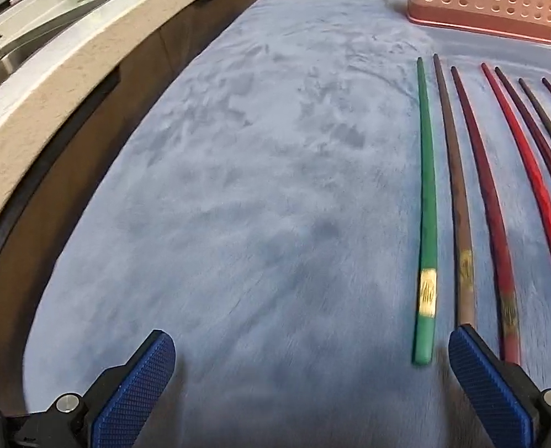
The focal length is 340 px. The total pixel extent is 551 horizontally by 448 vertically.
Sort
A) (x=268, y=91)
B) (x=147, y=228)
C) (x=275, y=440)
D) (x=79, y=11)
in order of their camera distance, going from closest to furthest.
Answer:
(x=275, y=440), (x=147, y=228), (x=268, y=91), (x=79, y=11)

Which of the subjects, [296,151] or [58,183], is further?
[58,183]

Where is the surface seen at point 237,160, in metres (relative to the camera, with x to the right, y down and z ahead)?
(-0.023, -0.037, 0.198)

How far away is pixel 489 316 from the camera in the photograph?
0.116 metres

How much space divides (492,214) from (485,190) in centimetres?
1.7

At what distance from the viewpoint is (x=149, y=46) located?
0.332 metres

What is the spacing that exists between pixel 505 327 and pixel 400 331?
0.045 meters

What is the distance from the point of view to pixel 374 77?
0.232 meters

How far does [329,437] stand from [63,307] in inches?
5.92

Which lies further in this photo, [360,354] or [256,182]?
[256,182]

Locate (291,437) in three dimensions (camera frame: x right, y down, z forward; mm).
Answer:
(4, 77, 105)

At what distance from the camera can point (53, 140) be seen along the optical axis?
0.707ft

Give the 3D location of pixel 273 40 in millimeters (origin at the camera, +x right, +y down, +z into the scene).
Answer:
(-5, -182, 304)

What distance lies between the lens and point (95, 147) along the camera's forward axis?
0.283 m

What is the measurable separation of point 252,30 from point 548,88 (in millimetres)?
305

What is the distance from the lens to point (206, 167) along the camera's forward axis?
199mm

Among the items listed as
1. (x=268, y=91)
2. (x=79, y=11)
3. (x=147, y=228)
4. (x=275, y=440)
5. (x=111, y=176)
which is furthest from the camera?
(x=79, y=11)

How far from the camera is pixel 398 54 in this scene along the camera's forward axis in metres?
0.252

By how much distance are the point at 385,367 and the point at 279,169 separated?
0.117 metres

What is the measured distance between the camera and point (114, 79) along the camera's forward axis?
10.66 inches

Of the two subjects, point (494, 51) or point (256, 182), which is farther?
point (494, 51)

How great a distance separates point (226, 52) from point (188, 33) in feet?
0.528

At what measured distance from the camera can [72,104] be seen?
0.226 metres
